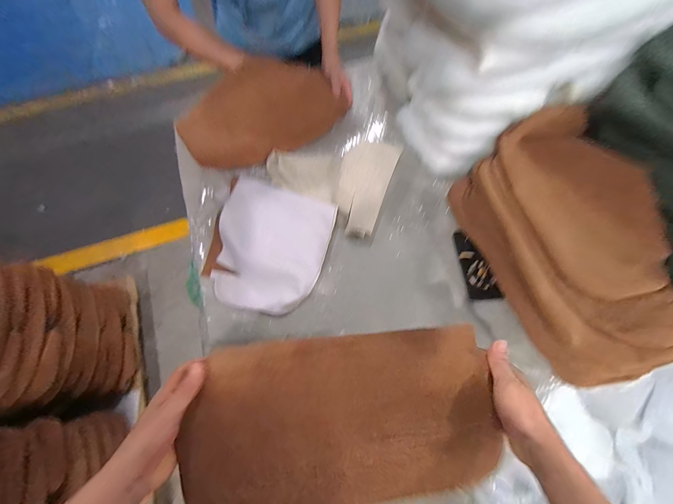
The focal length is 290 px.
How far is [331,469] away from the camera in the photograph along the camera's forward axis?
380 millimetres

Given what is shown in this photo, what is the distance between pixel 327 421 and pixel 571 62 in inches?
28.19

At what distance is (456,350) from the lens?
0.40 meters

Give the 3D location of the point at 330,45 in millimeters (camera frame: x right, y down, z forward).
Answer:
(-17, -564, 793)

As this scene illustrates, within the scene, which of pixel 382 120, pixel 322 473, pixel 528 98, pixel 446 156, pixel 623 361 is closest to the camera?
pixel 322 473

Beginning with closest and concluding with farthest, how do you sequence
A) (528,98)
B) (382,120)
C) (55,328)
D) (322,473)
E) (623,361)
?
(322,473) < (623,361) < (528,98) < (382,120) < (55,328)

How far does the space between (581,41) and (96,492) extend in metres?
0.89

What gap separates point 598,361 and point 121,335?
5.032 feet

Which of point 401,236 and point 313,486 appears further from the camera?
point 401,236

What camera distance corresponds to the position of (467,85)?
0.54 meters

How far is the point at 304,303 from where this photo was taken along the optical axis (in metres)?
0.63

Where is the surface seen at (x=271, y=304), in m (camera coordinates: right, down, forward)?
(-0.139, 0.112, 0.624)

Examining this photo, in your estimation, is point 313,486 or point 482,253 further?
point 482,253

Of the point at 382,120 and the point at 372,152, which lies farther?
the point at 382,120

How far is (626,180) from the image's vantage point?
0.54m

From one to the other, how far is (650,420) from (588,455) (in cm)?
26.4

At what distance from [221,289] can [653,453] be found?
4.263ft

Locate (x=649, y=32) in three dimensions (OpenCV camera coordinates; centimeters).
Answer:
(54.5, -38.2, 50.6)

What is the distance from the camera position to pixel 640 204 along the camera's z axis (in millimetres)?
534

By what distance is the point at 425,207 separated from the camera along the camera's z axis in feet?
2.38

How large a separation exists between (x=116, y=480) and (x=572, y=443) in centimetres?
103.4

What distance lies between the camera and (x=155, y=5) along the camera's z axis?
2.186 ft

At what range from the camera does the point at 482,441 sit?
39.4 centimetres
